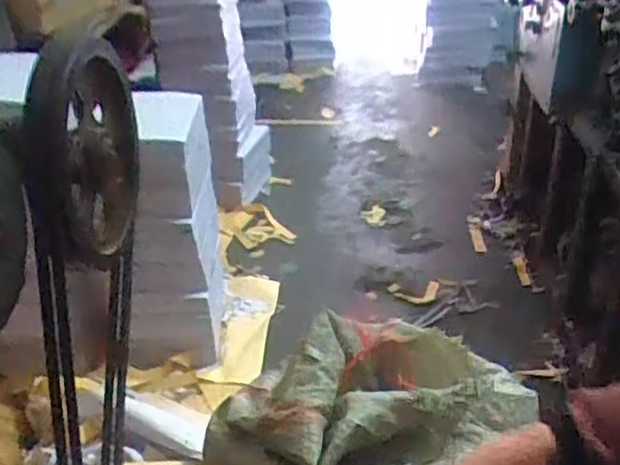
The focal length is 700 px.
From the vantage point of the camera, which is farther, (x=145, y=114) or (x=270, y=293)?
(x=270, y=293)

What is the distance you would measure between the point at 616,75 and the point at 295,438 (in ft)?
3.848

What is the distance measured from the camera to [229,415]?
39.20 inches

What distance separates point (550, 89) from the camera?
2.092m

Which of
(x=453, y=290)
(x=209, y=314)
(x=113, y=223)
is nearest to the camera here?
(x=113, y=223)

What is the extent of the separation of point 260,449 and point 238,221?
2075 mm

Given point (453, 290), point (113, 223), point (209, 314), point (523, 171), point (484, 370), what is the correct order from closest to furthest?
point (484, 370) < point (113, 223) < point (209, 314) < point (453, 290) < point (523, 171)

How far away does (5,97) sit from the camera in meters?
2.111

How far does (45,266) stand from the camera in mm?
997

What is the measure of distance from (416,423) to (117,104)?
777 millimetres

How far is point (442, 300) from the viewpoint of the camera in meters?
2.340

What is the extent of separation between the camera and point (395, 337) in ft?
3.078

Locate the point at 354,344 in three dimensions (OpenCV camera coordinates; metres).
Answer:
(0.061, 0.155, 0.963)

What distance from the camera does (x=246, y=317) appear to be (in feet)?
7.647

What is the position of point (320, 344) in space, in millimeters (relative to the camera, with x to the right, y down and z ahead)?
(14, 151, 941)

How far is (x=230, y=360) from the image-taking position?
2.149 m

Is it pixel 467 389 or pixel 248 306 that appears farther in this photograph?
pixel 248 306

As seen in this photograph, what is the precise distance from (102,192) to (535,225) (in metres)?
2.005

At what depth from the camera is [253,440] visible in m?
0.924

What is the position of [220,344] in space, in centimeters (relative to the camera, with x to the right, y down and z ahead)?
(-27.4, 34.5, 213.0)

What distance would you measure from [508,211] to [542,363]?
0.961m

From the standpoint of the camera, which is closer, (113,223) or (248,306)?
(113,223)

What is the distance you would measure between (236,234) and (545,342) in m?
1.257
